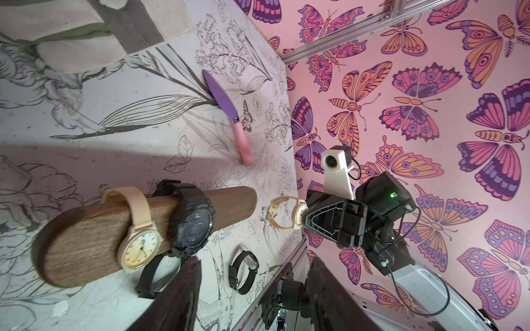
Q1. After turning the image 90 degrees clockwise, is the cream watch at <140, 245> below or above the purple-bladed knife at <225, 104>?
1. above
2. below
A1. 1

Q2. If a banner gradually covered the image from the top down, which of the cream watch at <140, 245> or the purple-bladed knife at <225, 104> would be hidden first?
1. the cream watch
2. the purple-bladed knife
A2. 2

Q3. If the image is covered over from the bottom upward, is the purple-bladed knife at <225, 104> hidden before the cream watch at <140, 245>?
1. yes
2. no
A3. 2

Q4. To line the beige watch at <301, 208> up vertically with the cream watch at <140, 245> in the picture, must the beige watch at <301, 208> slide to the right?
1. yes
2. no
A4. 2

